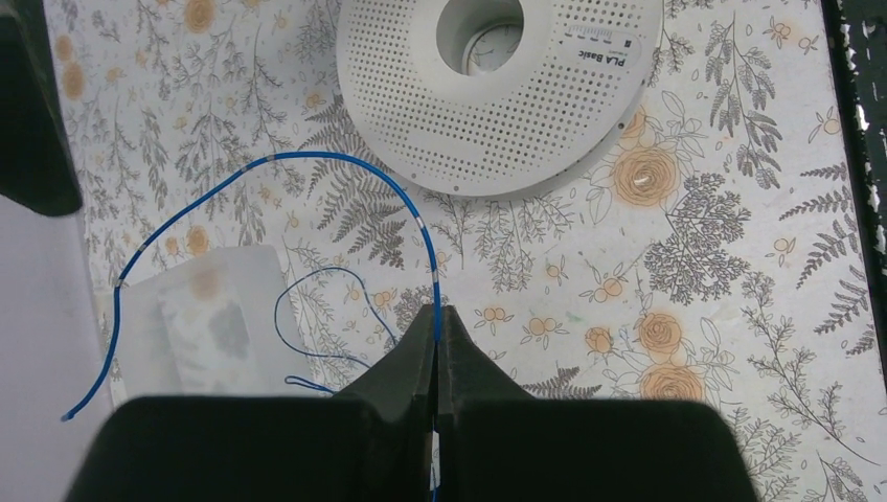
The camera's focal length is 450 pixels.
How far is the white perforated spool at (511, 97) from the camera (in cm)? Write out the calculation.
Physical size ≈ 18.2 cm
Endpoints: (345, 97), (637, 97)
Size in pixels = 637 - 345 = 292 px
Depth = focal length × physical size / size in pixels = 450 × 18.2 / 292 = 28.0 cm
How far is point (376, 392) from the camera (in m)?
0.08
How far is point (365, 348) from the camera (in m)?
0.39
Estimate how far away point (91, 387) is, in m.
0.53
